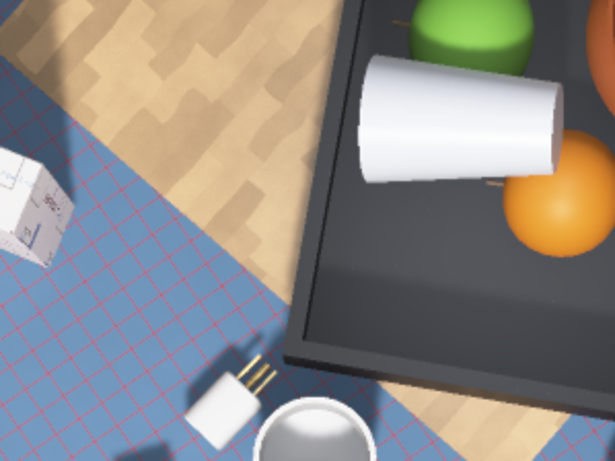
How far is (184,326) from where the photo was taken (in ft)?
4.61

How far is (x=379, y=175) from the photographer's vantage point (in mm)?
1328

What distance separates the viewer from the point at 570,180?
1.34m

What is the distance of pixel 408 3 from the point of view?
4.656ft

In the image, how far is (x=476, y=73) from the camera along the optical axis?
1321 millimetres

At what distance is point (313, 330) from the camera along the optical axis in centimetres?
139.7

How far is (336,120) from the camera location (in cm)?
133.8
